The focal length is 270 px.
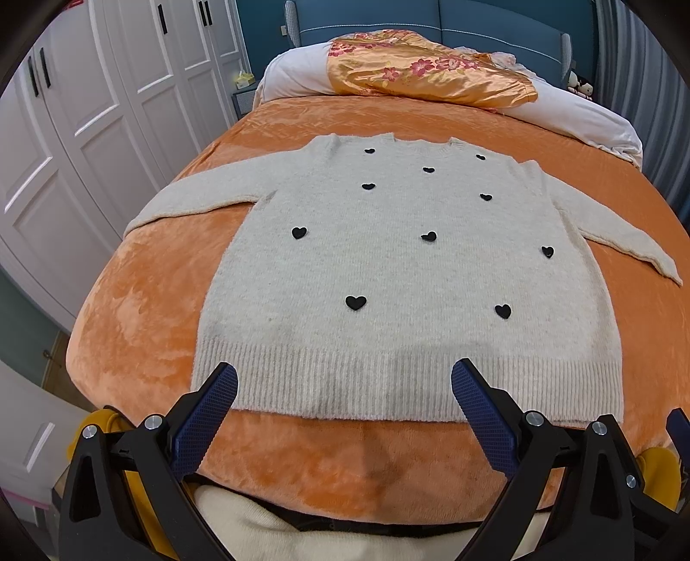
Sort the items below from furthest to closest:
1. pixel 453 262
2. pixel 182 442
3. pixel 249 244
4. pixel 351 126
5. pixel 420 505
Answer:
pixel 351 126, pixel 249 244, pixel 453 262, pixel 420 505, pixel 182 442

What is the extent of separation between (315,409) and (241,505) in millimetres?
113

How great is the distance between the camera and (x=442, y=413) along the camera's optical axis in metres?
0.18

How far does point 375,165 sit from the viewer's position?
15.88 inches

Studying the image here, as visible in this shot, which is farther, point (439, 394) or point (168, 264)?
point (168, 264)

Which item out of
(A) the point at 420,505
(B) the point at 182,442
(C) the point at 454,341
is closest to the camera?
(B) the point at 182,442

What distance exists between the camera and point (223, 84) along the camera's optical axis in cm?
120.8

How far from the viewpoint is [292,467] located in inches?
6.82

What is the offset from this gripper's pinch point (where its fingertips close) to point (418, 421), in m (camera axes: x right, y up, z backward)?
(0.056, -0.068, -0.054)

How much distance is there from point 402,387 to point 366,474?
7.6cm

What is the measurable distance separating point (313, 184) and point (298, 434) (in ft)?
1.09

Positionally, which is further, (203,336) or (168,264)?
(168,264)

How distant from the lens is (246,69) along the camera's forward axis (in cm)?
134.0

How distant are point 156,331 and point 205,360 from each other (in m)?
0.10

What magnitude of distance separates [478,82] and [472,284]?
31.23 inches

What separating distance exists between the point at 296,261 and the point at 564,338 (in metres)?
0.30

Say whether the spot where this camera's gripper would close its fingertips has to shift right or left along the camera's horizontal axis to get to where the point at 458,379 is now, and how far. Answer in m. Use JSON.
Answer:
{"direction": "right", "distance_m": 0.048}

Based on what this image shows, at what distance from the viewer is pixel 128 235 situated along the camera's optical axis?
1.330ft

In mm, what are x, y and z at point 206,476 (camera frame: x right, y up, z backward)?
(-124, -166, -169)

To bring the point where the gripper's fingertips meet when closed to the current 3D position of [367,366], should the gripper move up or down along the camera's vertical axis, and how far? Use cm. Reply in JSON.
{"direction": "down", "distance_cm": 2.8}

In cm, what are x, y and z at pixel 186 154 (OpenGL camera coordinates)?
(-86.0, 72.6, -112.4)

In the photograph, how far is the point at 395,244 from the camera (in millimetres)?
289

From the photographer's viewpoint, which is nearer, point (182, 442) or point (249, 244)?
point (182, 442)

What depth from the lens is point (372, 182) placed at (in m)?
0.37

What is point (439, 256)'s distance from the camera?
10.76 inches

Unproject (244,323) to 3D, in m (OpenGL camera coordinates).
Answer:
(-0.098, -0.034, -0.245)

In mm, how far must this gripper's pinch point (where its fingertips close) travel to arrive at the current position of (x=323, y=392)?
88
